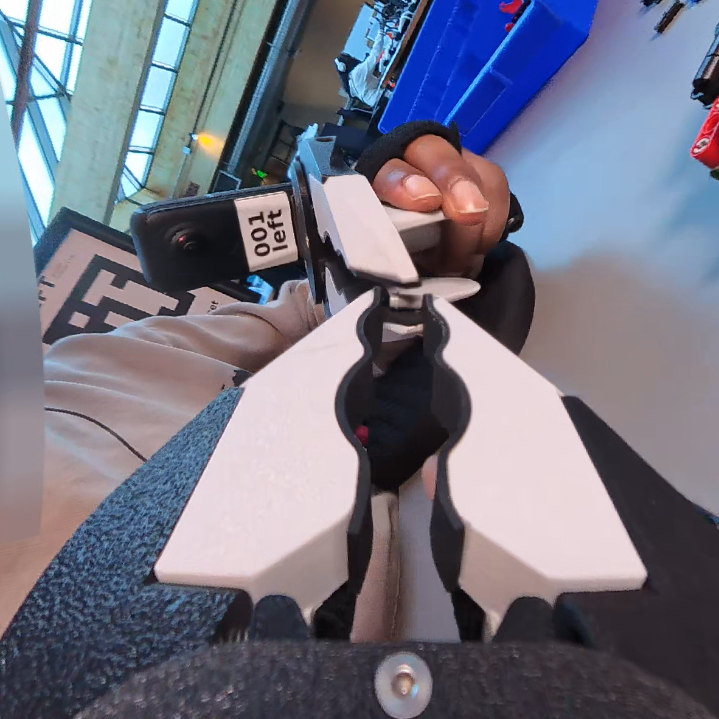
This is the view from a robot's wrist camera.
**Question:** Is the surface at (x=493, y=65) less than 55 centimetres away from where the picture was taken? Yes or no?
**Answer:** Yes.

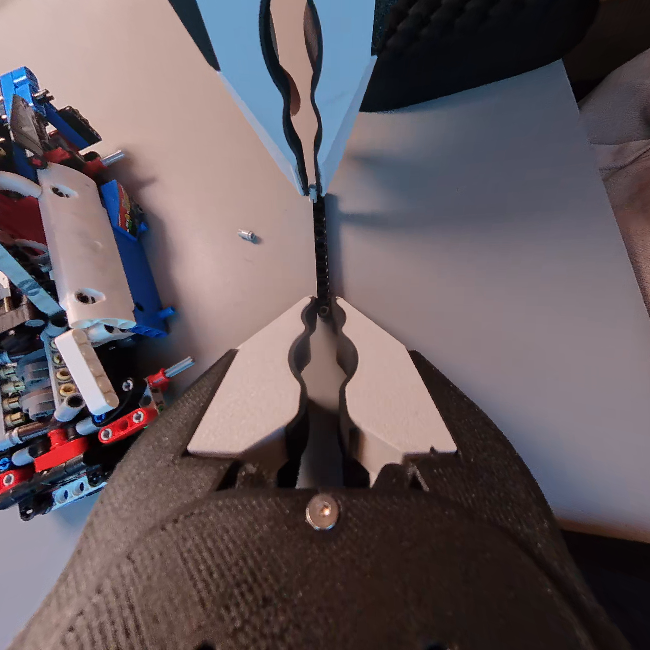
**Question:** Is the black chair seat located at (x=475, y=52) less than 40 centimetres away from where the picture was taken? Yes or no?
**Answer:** Yes.

